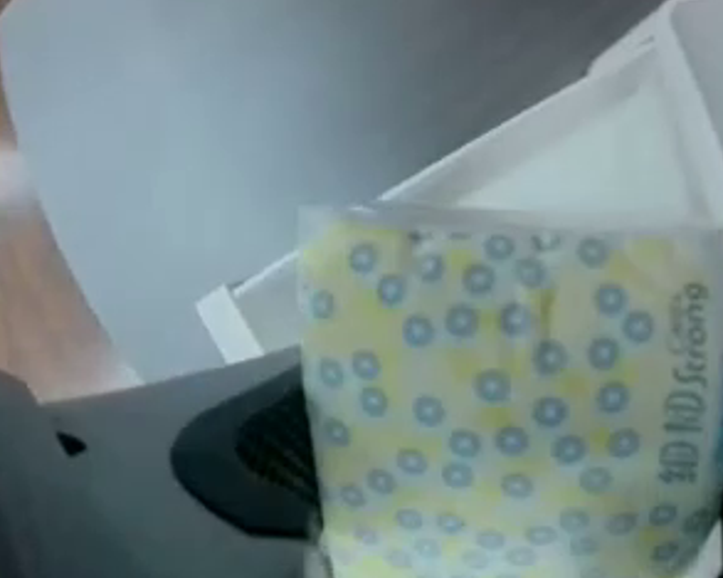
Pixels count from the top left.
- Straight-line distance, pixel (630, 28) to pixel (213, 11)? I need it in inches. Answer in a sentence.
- A straight line from pixel (630, 28) to pixel (213, 11) would be 11.1 in long.
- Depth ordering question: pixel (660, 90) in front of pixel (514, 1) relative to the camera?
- yes
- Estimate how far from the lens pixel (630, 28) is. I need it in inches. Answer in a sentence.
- Along the camera's viewing axis, pixel (630, 28) is 6.2 in out.
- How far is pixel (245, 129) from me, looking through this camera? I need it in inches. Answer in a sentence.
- Measured from the camera, pixel (245, 129) is 8.5 in away.
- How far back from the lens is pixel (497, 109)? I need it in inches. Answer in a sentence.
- Pixel (497, 109) appears at a camera distance of 7.4 in.
